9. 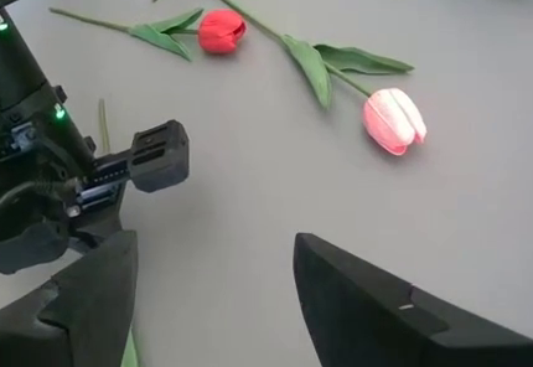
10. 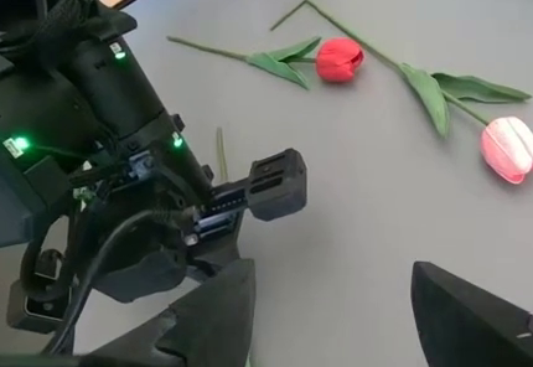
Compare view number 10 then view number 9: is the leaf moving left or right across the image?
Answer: Left
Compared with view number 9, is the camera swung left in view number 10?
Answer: Yes
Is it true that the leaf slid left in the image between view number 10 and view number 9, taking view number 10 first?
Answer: Yes
